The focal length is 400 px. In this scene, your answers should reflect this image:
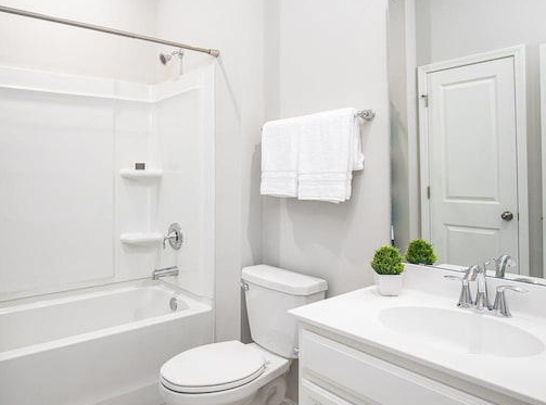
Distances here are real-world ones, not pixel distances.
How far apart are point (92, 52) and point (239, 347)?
2199 mm

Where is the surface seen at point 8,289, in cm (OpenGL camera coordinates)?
(-159, -52, -233)

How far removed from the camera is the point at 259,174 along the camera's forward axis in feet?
7.63

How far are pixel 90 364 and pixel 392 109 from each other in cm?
184

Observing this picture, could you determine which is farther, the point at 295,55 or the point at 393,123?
the point at 295,55

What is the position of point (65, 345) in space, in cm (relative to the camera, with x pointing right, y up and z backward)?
(-97, -67, -184)

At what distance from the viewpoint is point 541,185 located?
1342 mm

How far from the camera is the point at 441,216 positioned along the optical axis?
1.60m

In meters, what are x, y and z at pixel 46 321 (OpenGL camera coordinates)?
(-1.40, -0.74, -2.40)

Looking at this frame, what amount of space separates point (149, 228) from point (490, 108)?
2269 mm

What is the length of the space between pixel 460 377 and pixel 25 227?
7.95 ft

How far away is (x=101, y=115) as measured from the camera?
8.70 ft

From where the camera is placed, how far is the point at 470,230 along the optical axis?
59.7 inches

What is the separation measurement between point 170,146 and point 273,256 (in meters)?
1.05

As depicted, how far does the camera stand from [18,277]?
7.75 ft

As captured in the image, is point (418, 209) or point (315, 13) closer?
point (418, 209)

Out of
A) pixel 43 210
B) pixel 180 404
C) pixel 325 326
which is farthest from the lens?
pixel 43 210

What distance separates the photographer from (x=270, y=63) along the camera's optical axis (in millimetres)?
2294

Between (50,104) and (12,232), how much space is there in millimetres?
829

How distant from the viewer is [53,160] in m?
2.47

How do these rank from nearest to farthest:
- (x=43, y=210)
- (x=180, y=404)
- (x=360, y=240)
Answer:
(x=180, y=404), (x=360, y=240), (x=43, y=210)

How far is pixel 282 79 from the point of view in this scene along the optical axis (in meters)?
2.22

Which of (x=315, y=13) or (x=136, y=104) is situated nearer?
(x=315, y=13)
